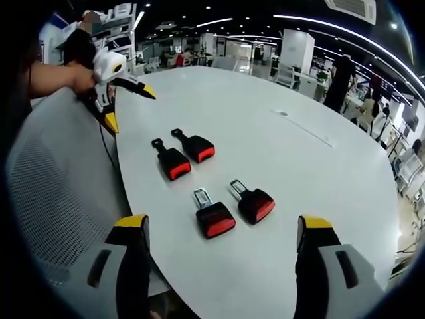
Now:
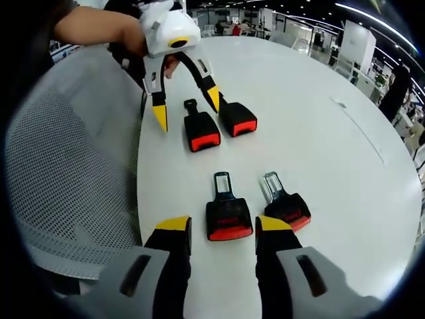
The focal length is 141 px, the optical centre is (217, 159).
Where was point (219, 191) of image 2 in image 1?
[201, 202]
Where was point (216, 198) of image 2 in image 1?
[200, 207]
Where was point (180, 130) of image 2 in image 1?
[156, 166]
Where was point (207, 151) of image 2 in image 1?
[183, 177]
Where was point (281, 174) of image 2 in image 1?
[242, 180]
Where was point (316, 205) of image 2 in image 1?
[276, 195]
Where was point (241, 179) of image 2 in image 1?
[214, 191]
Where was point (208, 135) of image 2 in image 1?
[180, 165]
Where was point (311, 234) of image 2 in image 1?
[280, 213]
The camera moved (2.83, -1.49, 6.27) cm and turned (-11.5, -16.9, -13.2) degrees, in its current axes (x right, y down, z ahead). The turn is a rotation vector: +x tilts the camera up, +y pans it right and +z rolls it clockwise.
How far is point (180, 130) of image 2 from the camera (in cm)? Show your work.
In image 1: (156, 166)
Lens distortion: too large to triangulate
Depth by eye ≈ 25.6 cm
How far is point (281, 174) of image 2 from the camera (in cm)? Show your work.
In image 1: (242, 180)
Lens distortion: too large to triangulate
Depth by eye ≈ 19.6 cm
